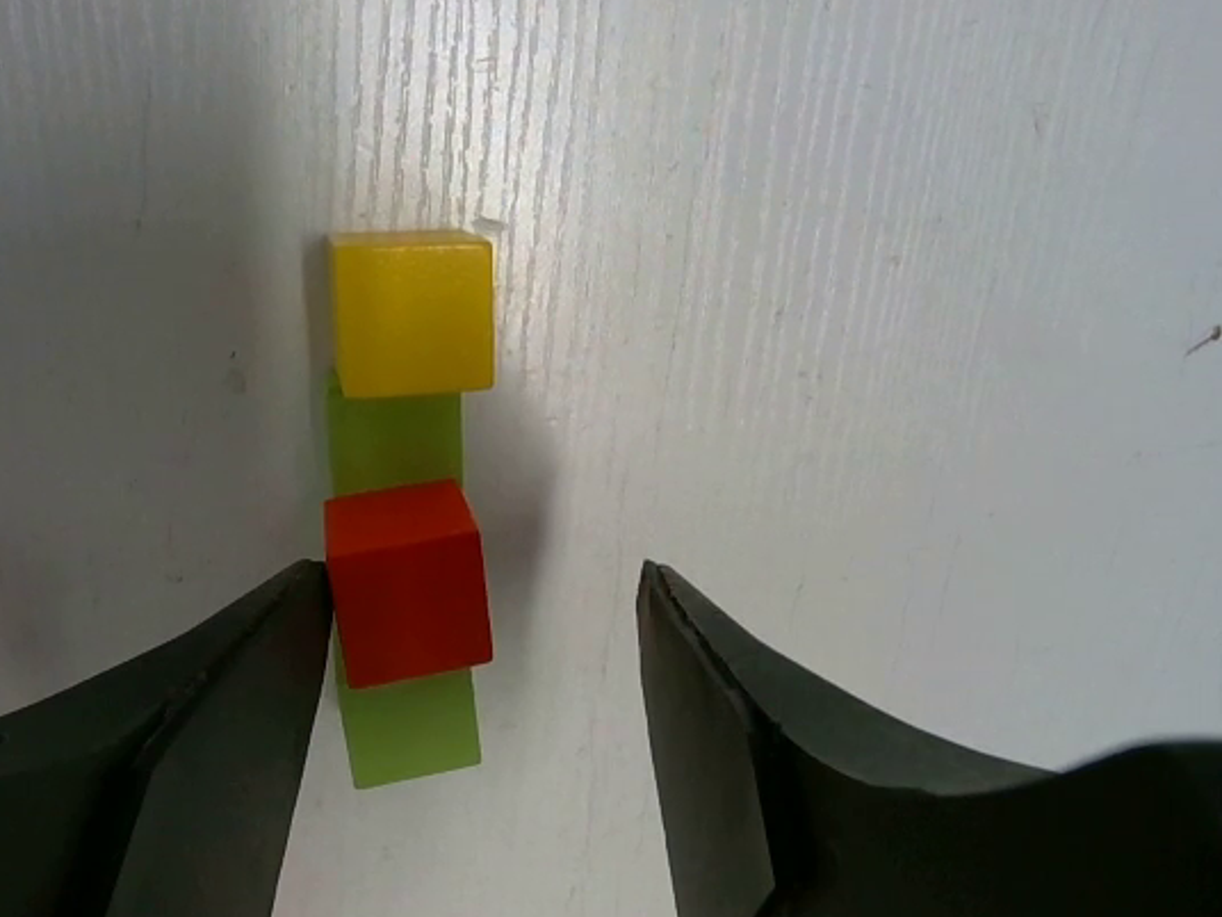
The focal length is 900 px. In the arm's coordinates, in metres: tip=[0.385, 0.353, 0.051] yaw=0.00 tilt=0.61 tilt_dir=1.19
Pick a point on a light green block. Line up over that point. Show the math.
Light green block: pixel (386, 441)
Where the gripper would land: (482, 582)
Error right in the image ≈ -0.013 m
Error up in the image ≈ 0.019 m
Image right, in the arm's axes = (cos(yaw), sin(yaw)) = (cos(0.00), sin(0.00)) = (1.000, 0.000)
Image up, in the arm's axes = (-sin(yaw), cos(yaw)) = (0.000, 1.000)
Move = error right × image right + error up × image up = -0.013 × (1.000, 0.000) + 0.019 × (0.000, 1.000) = (-0.013, 0.019) m
Target = tip + move = (0.385, 0.353) + (-0.013, 0.019) = (0.372, 0.372) m
Distance to move = √((-0.013)² + 0.019²) = 0.023 m
Lined up already (within 0.02 m)? 0.023 ≥ 0.02, so no
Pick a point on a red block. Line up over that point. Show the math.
Red block: pixel (406, 562)
Where the gripper would land: (482, 582)
Error right in the image ≈ -0.013 m
Error up in the image ≈ 0.005 m
Image right, in the arm's axes = (cos(yaw), sin(yaw)) = (cos(0.00), sin(0.00)) = (1.000, 0.000)
Image up, in the arm's axes = (-sin(yaw), cos(yaw)) = (0.000, 1.000)
Move = error right × image right + error up × image up = -0.013 × (1.000, 0.000) + 0.005 × (0.000, 1.000) = (-0.013, 0.005) m
Target = tip + move = (0.385, 0.353) + (-0.013, 0.005) = (0.372, 0.358) m
Distance to move = √((-0.013)² + 0.005²) = 0.014 m
Lined up already (within 0.02 m)? 0.014 < 0.02, so yes
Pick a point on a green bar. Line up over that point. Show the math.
Green bar: pixel (411, 731)
Where the gripper would land: (482, 582)
Error right in the image ≈ -0.011 m
Error up in the image ≈ -0.035 m
Image right, in the arm's axes = (cos(yaw), sin(yaw)) = (cos(0.00), sin(0.00)) = (1.000, 0.000)
Image up, in the arm's axes = (-sin(yaw), cos(yaw)) = (0.000, 1.000)
Move = error right × image right + error up × image up = -0.011 × (1.000, 0.000) + (-0.035) × (0.000, 1.000) = (-0.011, -0.035) m
Target = tip + move = (0.385, 0.353) + (-0.011, -0.035) = (0.374, 0.318) m
Distance to move = √((-0.011)² + (-0.035)²) = 0.037 m
Lined up already (within 0.02 m)? 0.037 ≥ 0.02, so no
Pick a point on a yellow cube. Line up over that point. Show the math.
Yellow cube: pixel (411, 288)
Where the gripper would land: (482, 582)
Error right in the image ≈ -0.009 m
Error up in the image ≈ 0.047 m
Image right, in the arm's axes = (cos(yaw), sin(yaw)) = (cos(0.00), sin(0.00)) = (1.000, 0.000)
Image up, in the arm's axes = (-sin(yaw), cos(yaw)) = (0.000, 1.000)
Move = error right × image right + error up × image up = -0.009 × (1.000, 0.000) + 0.047 × (0.000, 1.000) = (-0.009, 0.047) m
Target = tip + move = (0.385, 0.353) + (-0.009, 0.047) = (0.376, 0.400) m
Distance to move = √((-0.009)² + 0.047²) = 0.048 m
Lined up already (within 0.02 m)? 0.048 ≥ 0.02, so no
